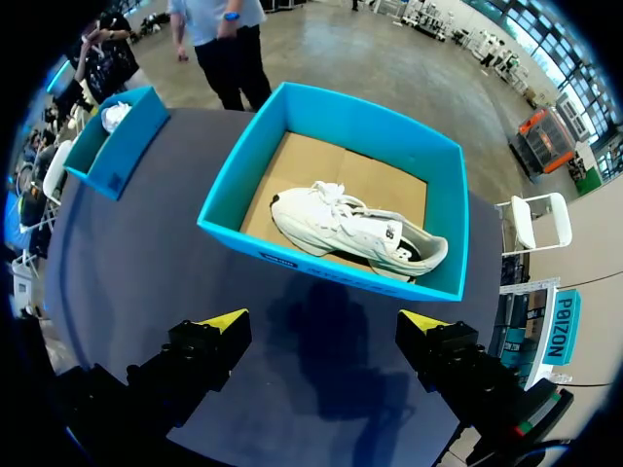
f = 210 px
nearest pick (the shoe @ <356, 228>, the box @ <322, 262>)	box
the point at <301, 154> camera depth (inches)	16
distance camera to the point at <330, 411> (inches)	12
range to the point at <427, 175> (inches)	16
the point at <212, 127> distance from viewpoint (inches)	16
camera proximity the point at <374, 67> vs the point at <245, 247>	point at <245, 247>
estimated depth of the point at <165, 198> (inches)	14
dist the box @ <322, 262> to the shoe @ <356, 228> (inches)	3
